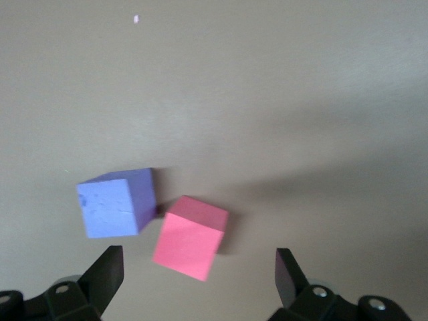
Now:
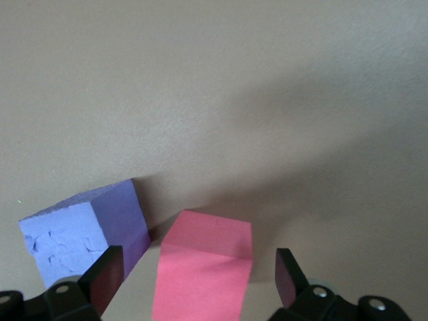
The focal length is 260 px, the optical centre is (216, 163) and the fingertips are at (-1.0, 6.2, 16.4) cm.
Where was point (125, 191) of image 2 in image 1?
[146, 176]
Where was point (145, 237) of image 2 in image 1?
[154, 209]
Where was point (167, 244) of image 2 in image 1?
[170, 213]
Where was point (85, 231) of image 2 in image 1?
[119, 198]
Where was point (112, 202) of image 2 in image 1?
[138, 182]
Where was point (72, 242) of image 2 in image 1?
[110, 203]
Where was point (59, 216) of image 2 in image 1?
[104, 185]
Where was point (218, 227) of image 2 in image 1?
[205, 209]
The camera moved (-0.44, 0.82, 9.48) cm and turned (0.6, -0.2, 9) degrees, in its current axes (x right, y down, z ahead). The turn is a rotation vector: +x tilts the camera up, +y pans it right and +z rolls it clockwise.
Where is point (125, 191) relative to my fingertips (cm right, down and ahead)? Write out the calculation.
In image 1: (146, 176)
Lens distortion: small
Without the rotation = (146, 176) rotated by (-0.6, 0.2, -9) degrees = (150, 189)
Shift in x = 150 - 125 = 25 px
Pixels from centre = 150 - 216 = -66 px
Depth = (focal length · move right - pixels from centre · move ahead) / shift = (260 · (-0.44) - (-66) · 9.48) / 25 = (-114.4 - (-625.68)) / 25 = 511.28 / 25 = 20.5 cm
Right of the camera = (x - centre x) · depth / focal length = (125 - 216) · 20.5 / 260 = -7.2 cm
Down from the camera = (y - centre y) · depth / focal length = (191 - 163) · 20.5 / 260 = 2.2 cm
Offset = (right, down, depth) - fingertips = (-7.2, 2.2, 20.5) - (-1.0, 6.2, 16.4) = (-6.2, -4.0, 4.1) cm
Between the fingers? no
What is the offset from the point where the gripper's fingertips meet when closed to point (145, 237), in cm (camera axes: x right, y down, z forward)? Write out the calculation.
In image 1: (154, 209)
Lens distortion: small
Without the rotation = (154, 209) rotated by (-0.6, 0.2, -9) degrees = (163, 221)
Shift in x = 163 - 145 = 18 px
Pixels from centre = 163 - 216 = -53 px
Depth = (focal length · move right - pixels from centre · move ahead) / shift = (260 · (-0.44) - (-53) · 9.48) / 18 = (-114.4 - (-502.44)) / 18 = 388.04 / 18 = 21.6 cm
Right of the camera = (x - centre x) · depth / focal length = (145 - 216) · 21.6 / 260 = -5.9 cm
Down from the camera = (y - centre y) · depth / focal length = (237 - 163) · 21.6 / 260 = 6.1 cm
Offset = (right, down, depth) - fingertips = (-5.9, 6.1, 21.6) - (-1.0, 6.2, 16.4) = (-4.9, -0.1, 5.2) cm
Between the fingers? no
